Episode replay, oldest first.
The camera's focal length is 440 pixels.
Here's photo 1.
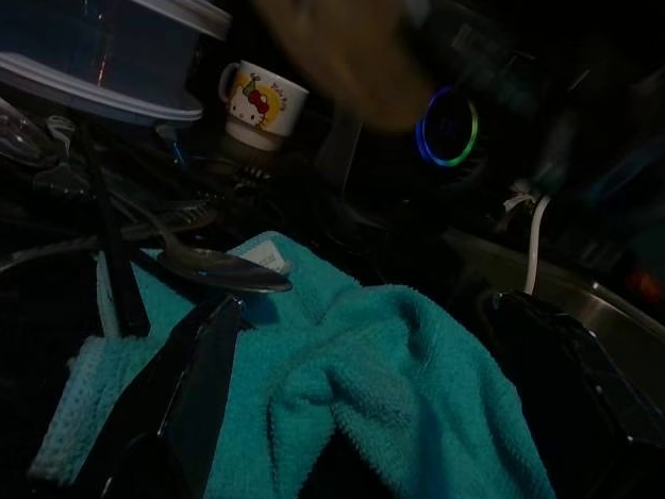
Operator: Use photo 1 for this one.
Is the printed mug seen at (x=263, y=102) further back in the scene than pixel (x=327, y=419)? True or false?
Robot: true
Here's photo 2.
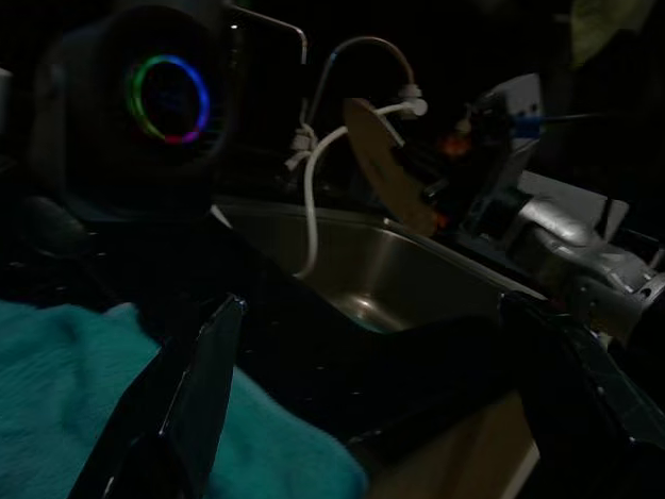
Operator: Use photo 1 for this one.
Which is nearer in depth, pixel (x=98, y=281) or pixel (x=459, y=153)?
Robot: pixel (x=98, y=281)
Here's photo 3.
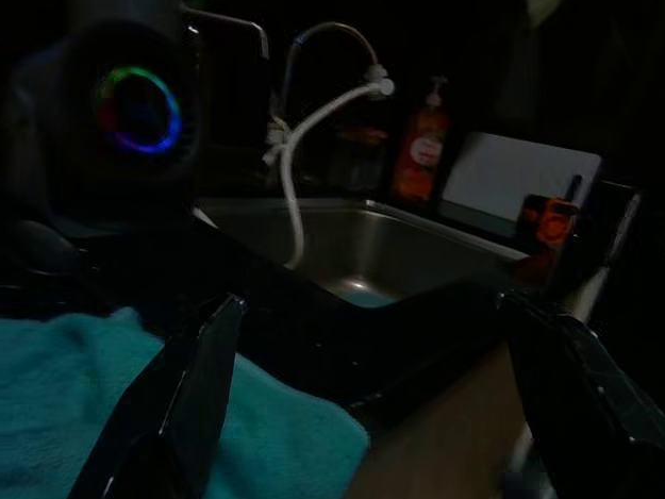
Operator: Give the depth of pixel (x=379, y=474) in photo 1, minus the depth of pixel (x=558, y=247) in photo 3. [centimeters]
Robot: -61.1 centimetres
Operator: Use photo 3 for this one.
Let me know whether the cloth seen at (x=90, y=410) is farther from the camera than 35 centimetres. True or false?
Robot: false
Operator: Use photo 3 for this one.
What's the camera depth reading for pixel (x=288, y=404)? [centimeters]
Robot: 19.0 centimetres
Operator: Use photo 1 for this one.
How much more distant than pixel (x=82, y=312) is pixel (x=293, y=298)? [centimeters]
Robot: 4.9 centimetres
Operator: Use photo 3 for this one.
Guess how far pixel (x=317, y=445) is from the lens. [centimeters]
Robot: 17.2 centimetres
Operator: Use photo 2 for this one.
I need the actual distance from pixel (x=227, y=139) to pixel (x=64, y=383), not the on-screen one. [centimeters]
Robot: 32.5 centimetres
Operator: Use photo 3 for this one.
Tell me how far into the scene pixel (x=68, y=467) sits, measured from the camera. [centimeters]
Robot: 13.1 centimetres
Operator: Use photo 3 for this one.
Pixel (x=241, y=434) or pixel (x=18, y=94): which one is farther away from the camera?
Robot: pixel (x=18, y=94)
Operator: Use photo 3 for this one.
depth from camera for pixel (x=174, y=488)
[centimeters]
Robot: 6.8 centimetres
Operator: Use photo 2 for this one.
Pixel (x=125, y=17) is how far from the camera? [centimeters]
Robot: 33.8 centimetres
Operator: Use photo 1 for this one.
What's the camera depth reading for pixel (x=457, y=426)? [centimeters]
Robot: 14.8 centimetres
